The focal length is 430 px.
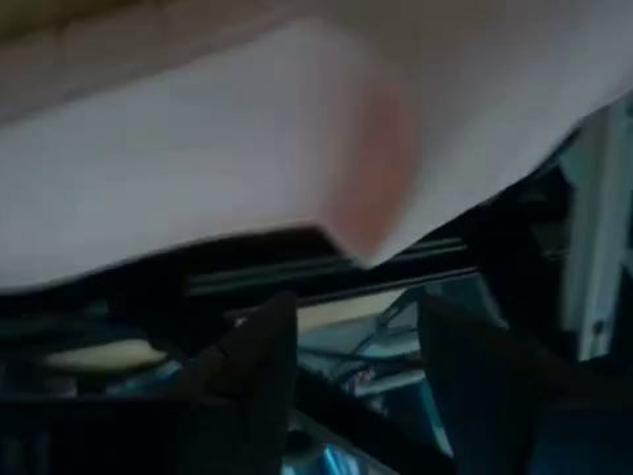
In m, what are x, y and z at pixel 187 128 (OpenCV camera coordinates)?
(-0.035, -0.030, 0.116)

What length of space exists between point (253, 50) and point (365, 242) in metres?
0.068

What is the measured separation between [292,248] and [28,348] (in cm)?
15.3

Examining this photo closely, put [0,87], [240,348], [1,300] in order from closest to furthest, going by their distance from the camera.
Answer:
[240,348]
[0,87]
[1,300]

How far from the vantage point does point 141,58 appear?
100mm

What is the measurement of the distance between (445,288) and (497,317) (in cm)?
5.2

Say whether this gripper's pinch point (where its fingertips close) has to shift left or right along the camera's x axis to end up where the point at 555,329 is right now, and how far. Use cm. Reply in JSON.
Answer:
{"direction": "right", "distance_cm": 12.2}

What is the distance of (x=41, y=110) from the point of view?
101 millimetres

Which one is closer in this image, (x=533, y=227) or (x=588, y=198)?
(x=588, y=198)

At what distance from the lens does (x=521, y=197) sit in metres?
0.266

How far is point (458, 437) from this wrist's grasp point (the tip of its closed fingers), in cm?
3.7

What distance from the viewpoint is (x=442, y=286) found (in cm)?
30.6

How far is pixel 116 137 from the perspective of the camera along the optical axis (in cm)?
11.2

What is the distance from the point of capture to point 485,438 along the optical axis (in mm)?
72

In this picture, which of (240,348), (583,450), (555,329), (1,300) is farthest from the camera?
(555,329)

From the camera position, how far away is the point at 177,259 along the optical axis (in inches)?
8.86

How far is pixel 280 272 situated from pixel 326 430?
0.091 metres

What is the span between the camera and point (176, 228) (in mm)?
158

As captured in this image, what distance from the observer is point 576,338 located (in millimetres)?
228

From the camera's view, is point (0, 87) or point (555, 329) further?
point (555, 329)

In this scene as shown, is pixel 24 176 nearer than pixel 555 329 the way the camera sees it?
Yes

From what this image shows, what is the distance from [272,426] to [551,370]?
4.8cm

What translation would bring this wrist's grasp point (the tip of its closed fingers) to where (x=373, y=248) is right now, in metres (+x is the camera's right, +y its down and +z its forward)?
(0.008, -0.016, 0.032)

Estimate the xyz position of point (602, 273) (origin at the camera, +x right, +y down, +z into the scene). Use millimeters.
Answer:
(145, 18, 214)

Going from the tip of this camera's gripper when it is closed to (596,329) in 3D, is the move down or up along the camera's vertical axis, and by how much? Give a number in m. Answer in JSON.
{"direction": "down", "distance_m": 0.029}

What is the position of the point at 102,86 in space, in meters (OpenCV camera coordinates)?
(-0.050, -0.035, 0.100)
